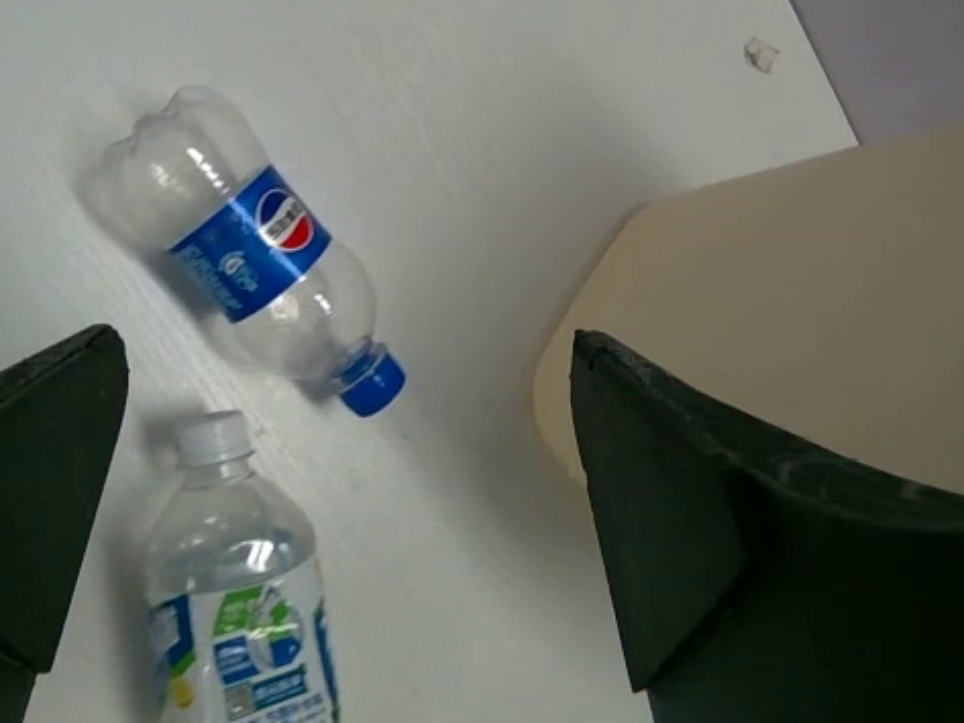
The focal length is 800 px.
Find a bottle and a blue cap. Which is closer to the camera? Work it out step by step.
Bottle: pixel (233, 579), depth ≈ 29.3 cm
Blue cap: pixel (378, 385), depth ≈ 34.5 cm
Comparison: 29.3 < 34.5
Closer to the camera: bottle
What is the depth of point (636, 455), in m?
0.111
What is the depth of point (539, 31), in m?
0.449
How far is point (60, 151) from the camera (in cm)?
33.8
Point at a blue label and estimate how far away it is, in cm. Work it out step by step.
Pixel: (263, 239)
Opposite edges: (206, 288), (303, 206)
Size in the image = √((303 - 206)² + (288 - 206)²) = 127 px
Real size ≈ 5.1 cm
Depth = focal length · real size / size in the image = 800 · 5.1 / 127 = 32.1 cm
